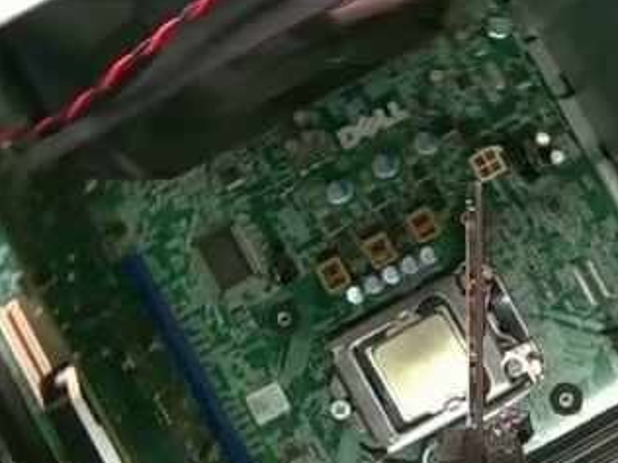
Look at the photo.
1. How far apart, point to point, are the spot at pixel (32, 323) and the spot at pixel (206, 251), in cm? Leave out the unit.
6.3
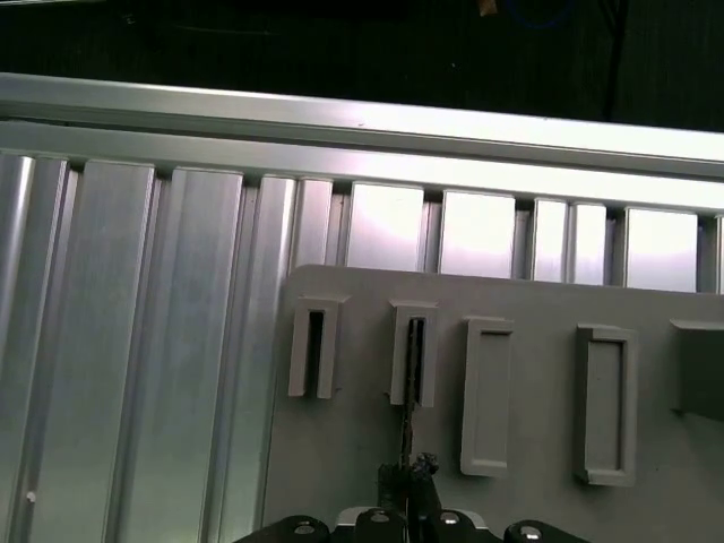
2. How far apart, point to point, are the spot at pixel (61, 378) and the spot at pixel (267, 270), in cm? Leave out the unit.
9.7
